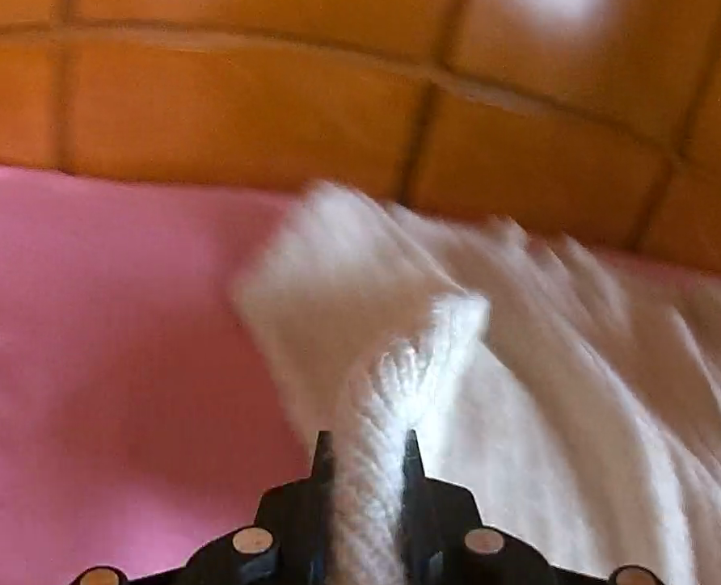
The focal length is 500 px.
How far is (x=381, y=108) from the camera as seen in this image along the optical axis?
0.484 meters

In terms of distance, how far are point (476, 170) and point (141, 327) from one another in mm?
420

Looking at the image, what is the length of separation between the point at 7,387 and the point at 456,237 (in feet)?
1.113

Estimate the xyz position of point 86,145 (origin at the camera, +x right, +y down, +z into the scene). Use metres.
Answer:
(-0.276, -0.153, 0.435)

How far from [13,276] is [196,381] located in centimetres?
14.8

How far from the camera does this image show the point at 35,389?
0.188 metres

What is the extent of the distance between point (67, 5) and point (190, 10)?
12.3 centimetres

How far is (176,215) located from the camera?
37.3cm

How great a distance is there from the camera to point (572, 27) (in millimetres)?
455

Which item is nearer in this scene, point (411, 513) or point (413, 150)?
point (411, 513)

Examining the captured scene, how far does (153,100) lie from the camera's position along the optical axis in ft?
1.401

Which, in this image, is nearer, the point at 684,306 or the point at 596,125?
the point at 684,306

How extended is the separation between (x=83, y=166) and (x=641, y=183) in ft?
2.262

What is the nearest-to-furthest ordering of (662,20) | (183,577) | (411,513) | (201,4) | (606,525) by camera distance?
(183,577), (411,513), (606,525), (201,4), (662,20)

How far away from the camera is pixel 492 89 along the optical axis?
49.0 cm

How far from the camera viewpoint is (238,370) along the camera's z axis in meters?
0.239

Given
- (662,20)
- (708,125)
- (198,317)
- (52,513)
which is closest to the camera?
(52,513)

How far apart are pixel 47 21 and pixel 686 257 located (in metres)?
0.929

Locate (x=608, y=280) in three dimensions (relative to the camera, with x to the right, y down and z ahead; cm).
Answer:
(22.5, -1.3, 41.3)

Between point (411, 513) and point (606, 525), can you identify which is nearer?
point (411, 513)

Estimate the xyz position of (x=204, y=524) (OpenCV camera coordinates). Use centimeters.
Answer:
(-5.8, 8.6, 16.4)

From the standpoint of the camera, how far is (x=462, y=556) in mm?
73

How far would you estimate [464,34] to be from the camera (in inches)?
17.67
